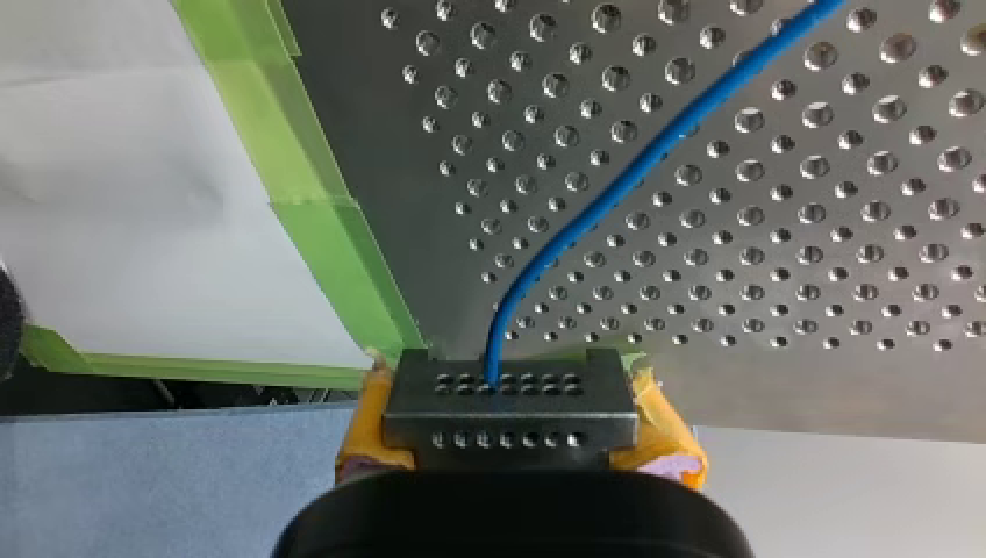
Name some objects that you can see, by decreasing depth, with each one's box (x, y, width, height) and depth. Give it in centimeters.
- green tape: [21, 326, 342, 65], 50.2 cm
- white sheet: [0, 0, 370, 367], 36.0 cm
- green tape: [174, 0, 249, 363], 25.7 cm

